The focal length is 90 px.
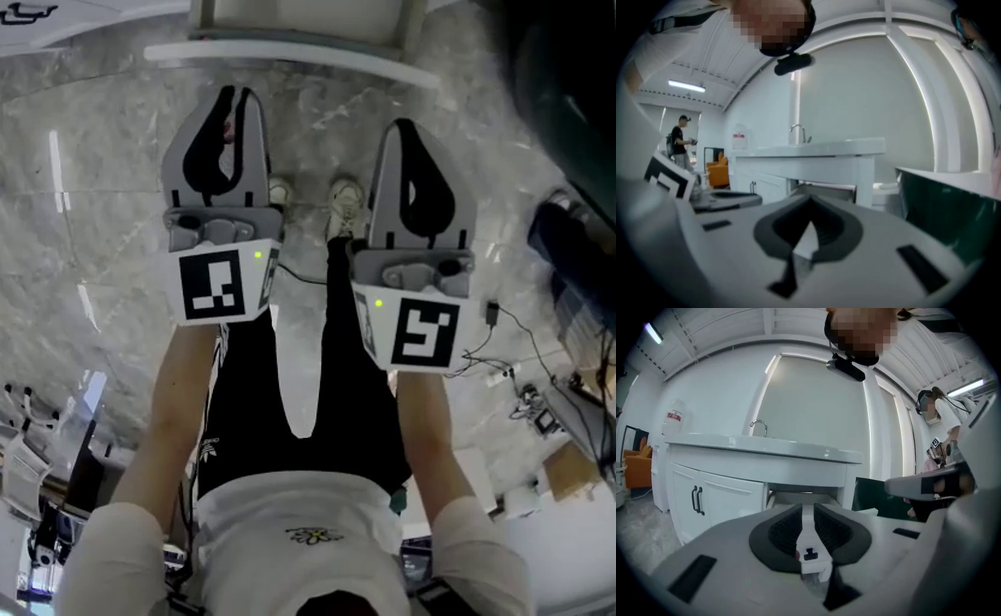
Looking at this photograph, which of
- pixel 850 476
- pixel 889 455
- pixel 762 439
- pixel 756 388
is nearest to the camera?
pixel 762 439

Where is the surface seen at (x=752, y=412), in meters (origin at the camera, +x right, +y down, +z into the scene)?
(-0.573, -0.509, 0.777)

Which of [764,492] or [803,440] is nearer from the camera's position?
[764,492]

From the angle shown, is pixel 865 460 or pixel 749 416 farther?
pixel 865 460

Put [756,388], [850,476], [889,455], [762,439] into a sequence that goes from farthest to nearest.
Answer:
1. [889,455]
2. [756,388]
3. [850,476]
4. [762,439]

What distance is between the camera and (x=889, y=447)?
1.010 metres

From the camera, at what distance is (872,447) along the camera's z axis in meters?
1.097

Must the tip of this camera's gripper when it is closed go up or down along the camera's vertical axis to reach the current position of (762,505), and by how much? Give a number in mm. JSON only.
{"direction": "down", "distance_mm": 93}

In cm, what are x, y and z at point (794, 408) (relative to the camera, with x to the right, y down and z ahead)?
(-16.0, -62.1, 95.1)

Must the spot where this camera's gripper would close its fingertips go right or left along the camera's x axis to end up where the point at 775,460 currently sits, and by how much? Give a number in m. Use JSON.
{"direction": "left", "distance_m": 0.114}

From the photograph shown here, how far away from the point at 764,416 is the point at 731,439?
82.4cm

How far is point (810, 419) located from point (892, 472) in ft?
4.894

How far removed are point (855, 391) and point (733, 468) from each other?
1748mm

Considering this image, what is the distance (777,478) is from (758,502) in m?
0.104

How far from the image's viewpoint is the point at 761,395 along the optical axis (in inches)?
34.20

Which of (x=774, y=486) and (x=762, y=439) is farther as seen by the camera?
(x=774, y=486)

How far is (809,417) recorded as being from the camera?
0.972 m

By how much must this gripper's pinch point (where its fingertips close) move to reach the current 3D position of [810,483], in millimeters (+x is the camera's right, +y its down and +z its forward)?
(0, 19, 190)

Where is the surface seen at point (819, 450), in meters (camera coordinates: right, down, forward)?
(0.036, -0.039, 0.299)

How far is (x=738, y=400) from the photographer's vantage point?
0.685 m

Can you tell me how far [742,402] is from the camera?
0.693 m

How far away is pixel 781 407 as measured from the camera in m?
0.927

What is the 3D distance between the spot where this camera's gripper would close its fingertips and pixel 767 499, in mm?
246

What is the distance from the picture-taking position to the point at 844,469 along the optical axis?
1.065 feet

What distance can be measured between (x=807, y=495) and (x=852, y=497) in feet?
0.586

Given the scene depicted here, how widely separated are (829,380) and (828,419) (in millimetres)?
722

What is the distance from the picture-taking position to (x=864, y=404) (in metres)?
1.136
